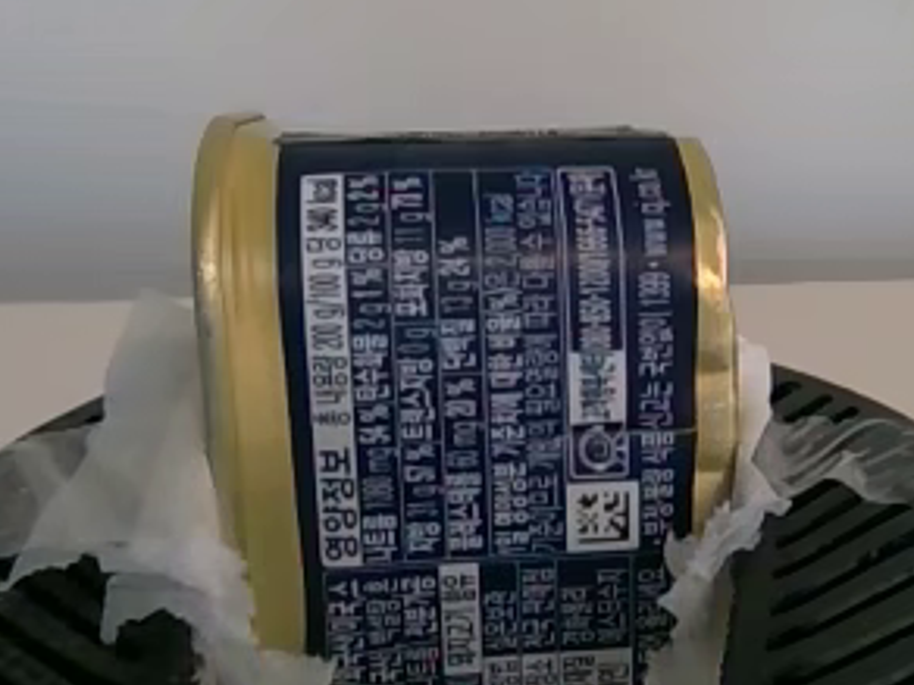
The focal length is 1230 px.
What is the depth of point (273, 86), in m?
0.36
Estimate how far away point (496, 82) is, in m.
0.40
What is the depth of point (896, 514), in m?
0.10
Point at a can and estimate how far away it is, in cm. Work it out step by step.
Pixel: (464, 333)
Edges: (249, 564), (689, 529)
Span in pixels = sqrt((689 - 249)^2 + (564 - 529)^2) = 441 px
Physical span: about 3.8 cm
Depth = focal length * physical span / span in pixels = 1230 * 3.8 / 441 = 10.6 cm
